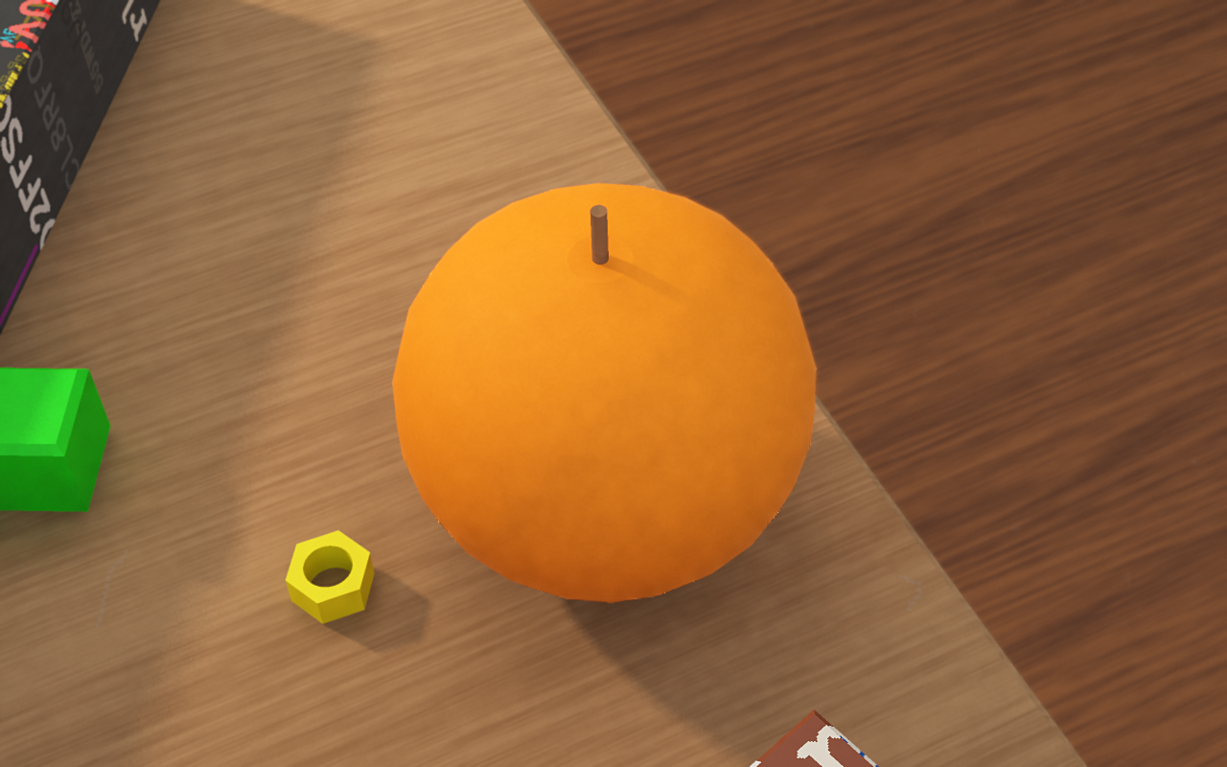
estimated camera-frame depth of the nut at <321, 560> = 0.310m
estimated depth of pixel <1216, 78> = 1.393m
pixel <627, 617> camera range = 0.305m
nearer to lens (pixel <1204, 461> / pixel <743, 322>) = pixel <743, 322>
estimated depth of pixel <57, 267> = 0.359m
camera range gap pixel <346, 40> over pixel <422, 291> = 0.115m
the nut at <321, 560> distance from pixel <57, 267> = 0.095m
